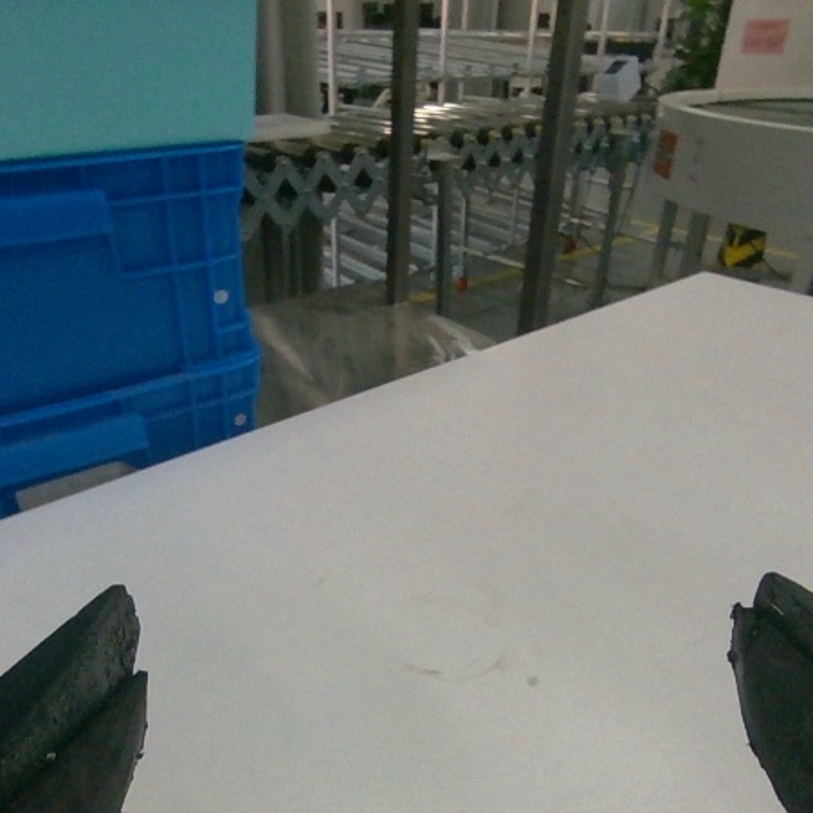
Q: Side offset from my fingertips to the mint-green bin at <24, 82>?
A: Centering the tool tip on the mint-green bin at <24, 82> calls for a sideways translation of 20.8 centimetres left.
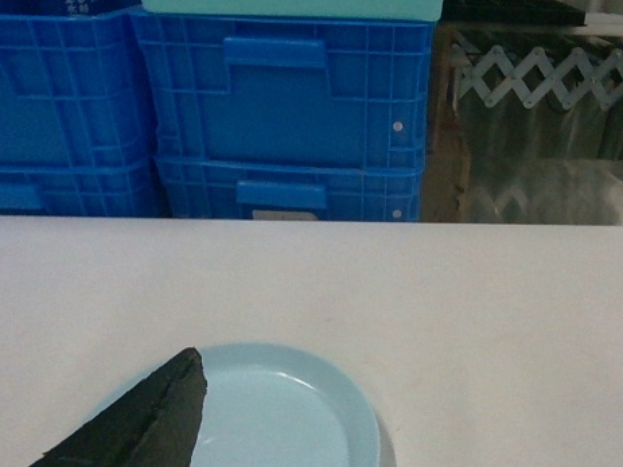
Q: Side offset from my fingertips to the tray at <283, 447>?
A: Centering the tool tip on the tray at <283, 447> calls for a sideways translation of 7.0 centimetres left.
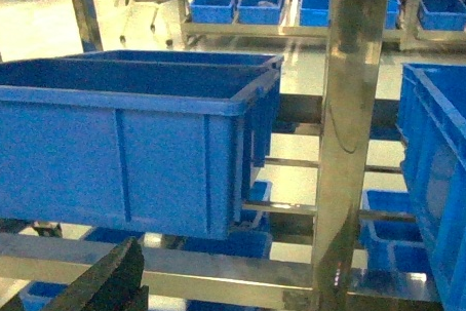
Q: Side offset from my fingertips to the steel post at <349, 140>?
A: Centering the tool tip on the steel post at <349, 140> calls for a sideways translation of 4.8 centimetres right.
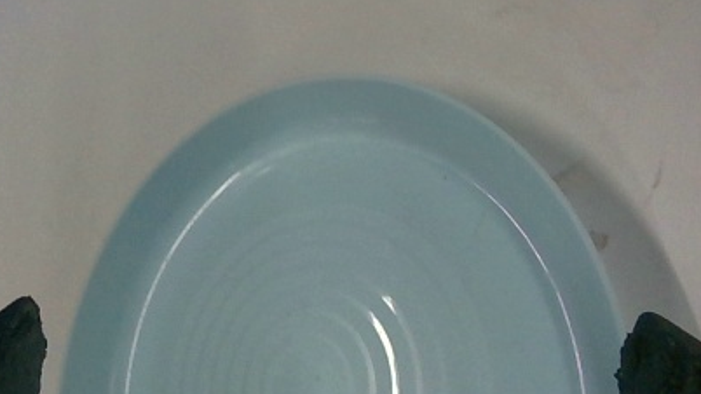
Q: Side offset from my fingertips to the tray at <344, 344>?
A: Centering the tool tip on the tray at <344, 344> calls for a sideways translation of 1.2 centimetres right.
